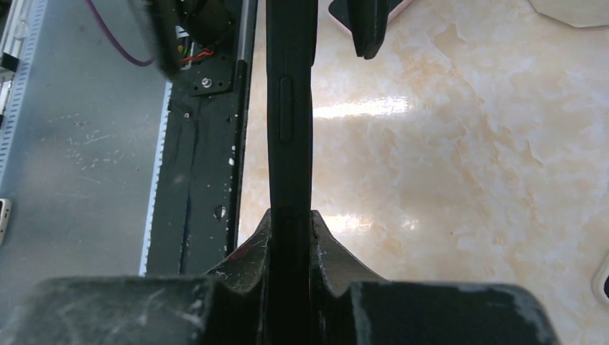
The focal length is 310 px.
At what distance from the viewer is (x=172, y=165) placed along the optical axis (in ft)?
1.382

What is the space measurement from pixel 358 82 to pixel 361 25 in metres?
0.272

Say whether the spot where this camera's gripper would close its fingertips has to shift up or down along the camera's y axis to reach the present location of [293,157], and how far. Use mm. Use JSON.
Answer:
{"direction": "up", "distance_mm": 25}

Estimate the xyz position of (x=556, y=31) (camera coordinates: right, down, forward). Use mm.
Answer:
(250, -141, 304)

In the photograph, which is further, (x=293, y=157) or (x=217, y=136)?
(x=217, y=136)

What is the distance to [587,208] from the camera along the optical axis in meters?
0.265

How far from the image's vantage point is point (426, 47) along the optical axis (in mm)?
345

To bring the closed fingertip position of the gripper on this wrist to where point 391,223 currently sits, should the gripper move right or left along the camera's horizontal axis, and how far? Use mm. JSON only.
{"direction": "right", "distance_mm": 92}

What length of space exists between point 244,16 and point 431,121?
29.8 centimetres

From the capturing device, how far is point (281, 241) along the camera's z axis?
9.5 centimetres

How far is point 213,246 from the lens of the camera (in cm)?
37.8

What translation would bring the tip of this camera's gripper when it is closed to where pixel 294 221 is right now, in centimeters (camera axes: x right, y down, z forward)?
(0.1, -0.6, -5.6)

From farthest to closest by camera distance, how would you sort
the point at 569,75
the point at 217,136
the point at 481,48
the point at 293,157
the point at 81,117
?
the point at 81,117
the point at 217,136
the point at 481,48
the point at 569,75
the point at 293,157

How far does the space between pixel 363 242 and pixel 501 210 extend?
133mm

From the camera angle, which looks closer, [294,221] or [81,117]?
[294,221]

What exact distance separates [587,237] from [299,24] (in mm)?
316

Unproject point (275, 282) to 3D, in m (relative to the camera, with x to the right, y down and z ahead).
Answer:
(-0.007, 0.024, 0.070)

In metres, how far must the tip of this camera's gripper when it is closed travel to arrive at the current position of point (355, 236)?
0.192

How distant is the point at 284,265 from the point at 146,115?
0.457 meters

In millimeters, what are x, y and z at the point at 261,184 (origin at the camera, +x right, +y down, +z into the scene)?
(-53, 12, 378)

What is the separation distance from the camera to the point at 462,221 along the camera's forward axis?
0.296m

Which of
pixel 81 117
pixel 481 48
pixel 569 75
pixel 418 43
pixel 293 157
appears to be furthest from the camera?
pixel 81 117

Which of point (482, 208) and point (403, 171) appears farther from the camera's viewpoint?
point (403, 171)

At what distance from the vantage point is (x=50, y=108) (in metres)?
0.544

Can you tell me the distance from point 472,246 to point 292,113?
0.893 ft

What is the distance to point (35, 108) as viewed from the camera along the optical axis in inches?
21.99

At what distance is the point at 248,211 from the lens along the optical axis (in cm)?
37.5
